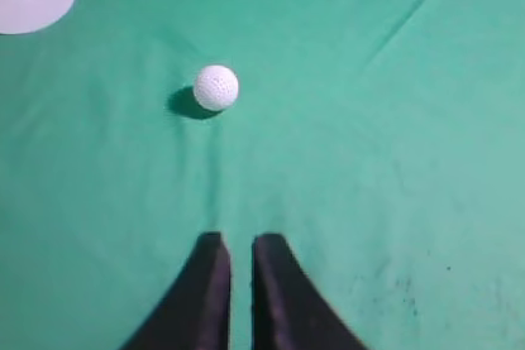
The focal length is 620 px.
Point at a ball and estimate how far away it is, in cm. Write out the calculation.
Location: (216, 87)
Edges: (216, 65), (216, 110)
Apparent size = 110 - 65 = 45 px
Real size ≈ 3.9 cm
Distance from the camera = focal length · real size / apparent size = 620 · 3.9 / 45 = 53.7 cm
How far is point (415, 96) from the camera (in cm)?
55.3
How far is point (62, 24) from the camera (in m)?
0.636
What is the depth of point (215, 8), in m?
0.644
